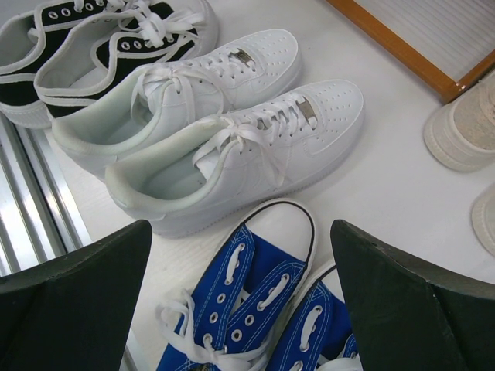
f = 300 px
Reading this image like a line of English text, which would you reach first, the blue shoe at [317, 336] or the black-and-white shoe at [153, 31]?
the black-and-white shoe
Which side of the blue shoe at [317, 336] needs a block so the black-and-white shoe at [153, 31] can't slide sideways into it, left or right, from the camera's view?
left
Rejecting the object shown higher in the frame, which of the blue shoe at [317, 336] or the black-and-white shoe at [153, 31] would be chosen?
the blue shoe
